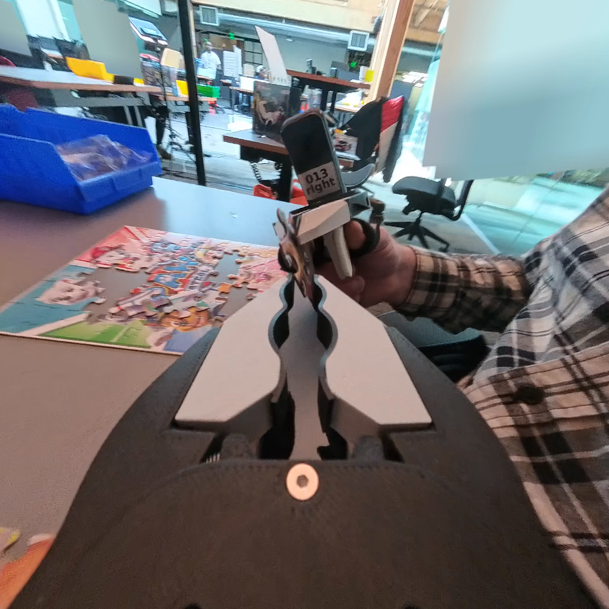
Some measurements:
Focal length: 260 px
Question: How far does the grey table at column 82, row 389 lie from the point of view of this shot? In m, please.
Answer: Roughly 0.198 m.

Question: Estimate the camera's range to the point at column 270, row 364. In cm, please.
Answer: The point at column 270, row 364 sits about 7.9 cm away.

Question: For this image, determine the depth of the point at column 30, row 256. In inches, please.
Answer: 12.3 in, roughly.

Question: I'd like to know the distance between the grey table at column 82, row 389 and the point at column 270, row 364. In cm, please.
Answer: The distance is about 20.6 cm.

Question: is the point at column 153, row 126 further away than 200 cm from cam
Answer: yep

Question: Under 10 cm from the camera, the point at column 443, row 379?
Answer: yep

